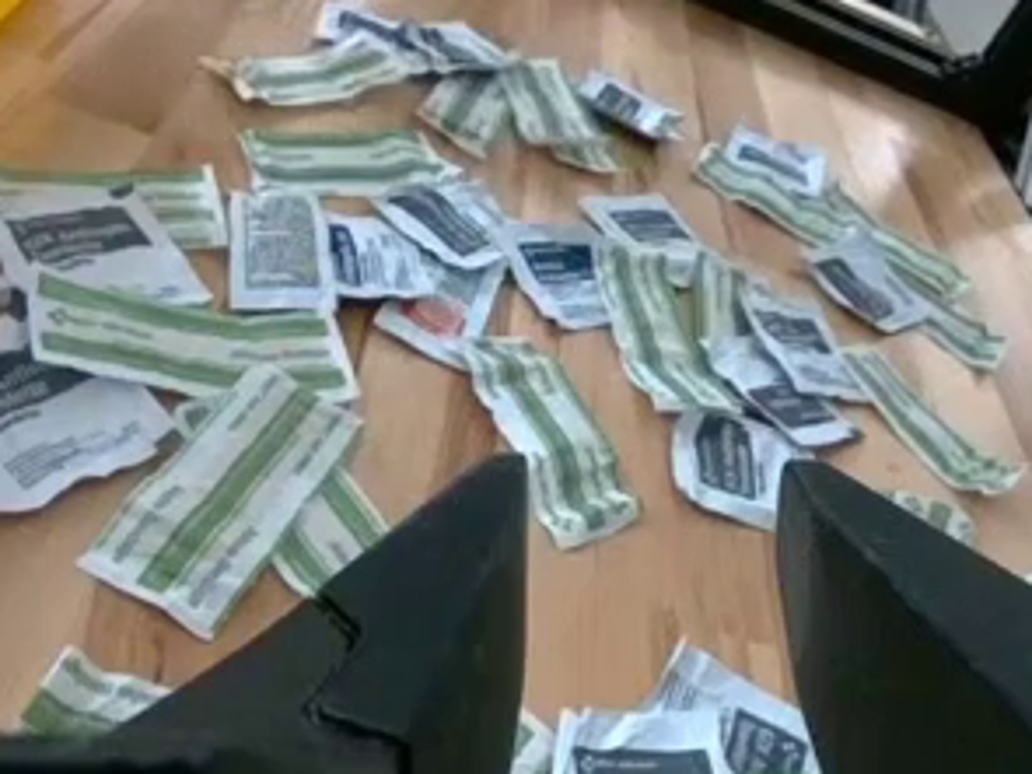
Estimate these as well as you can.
Input: The green-striped adhesive bandage packet at <180, 551> would linger in the frame longest under a pan in which direction, left or right?
Output: left
Input: The green-striped adhesive bandage packet at <180, 551> would end up on which side, left or right, if the picture were turned through 180°?
Output: right
